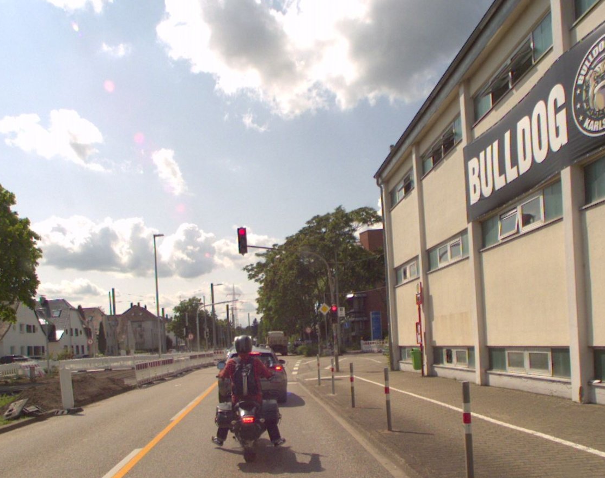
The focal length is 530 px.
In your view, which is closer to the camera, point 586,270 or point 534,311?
point 586,270

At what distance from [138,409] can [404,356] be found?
1229 cm

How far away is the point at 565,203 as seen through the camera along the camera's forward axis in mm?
10423

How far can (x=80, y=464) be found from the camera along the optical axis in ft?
20.9

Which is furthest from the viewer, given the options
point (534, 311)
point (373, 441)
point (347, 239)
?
point (347, 239)

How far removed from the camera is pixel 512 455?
5.81m

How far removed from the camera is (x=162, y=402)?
14128 mm

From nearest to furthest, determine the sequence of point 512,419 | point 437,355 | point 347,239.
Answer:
point 512,419, point 437,355, point 347,239

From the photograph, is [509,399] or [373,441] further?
[509,399]

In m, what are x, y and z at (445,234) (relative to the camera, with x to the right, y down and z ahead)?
(4.26, -0.03, 16.89)

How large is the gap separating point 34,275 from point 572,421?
29381 millimetres

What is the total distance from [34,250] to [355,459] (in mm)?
28620

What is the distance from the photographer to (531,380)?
455 inches

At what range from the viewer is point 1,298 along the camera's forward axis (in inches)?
1100

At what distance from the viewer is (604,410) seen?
863cm

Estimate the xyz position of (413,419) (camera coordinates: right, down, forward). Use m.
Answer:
(1.88, 3.04, 8.79)

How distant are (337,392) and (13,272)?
2064 centimetres

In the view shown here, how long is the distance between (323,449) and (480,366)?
8002mm

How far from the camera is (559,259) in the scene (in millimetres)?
10801

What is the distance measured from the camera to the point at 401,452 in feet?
20.7

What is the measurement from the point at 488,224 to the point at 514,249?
5.62 ft

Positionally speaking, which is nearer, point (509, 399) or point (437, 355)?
point (509, 399)

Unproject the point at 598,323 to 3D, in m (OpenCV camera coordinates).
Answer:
(5.07, 1.51, 9.53)
